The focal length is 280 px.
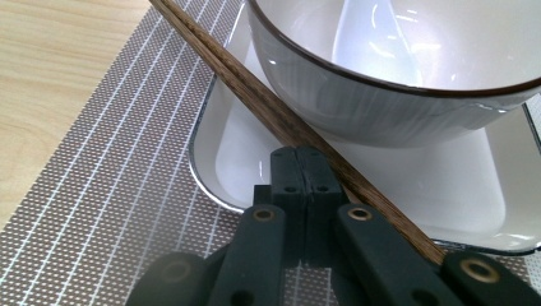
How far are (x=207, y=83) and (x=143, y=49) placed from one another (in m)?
0.052

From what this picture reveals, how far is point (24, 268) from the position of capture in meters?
0.111

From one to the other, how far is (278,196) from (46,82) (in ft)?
0.548

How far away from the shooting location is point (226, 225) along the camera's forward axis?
120mm

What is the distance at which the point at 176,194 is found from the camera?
127mm

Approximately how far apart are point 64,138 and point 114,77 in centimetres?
4.5

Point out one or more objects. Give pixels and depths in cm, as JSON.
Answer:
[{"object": "white dish", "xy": [406, 179], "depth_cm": 13.0}, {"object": "bowl", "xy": [314, 94], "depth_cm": 8.8}]

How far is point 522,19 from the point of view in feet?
0.347

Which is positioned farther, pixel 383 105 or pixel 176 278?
pixel 383 105

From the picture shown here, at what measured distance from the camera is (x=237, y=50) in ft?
0.572

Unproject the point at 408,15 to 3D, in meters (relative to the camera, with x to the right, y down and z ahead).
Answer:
(0.065, -0.064, 0.129)

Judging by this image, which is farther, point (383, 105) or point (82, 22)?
point (82, 22)

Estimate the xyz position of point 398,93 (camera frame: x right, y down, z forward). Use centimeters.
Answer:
(3.4, -1.5, 7.3)

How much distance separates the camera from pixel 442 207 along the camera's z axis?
0.124 meters

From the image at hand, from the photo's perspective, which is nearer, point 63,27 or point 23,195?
point 23,195

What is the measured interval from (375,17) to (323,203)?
0.328 feet

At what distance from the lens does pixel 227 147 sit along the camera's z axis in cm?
13.6

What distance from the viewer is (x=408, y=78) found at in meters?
0.127
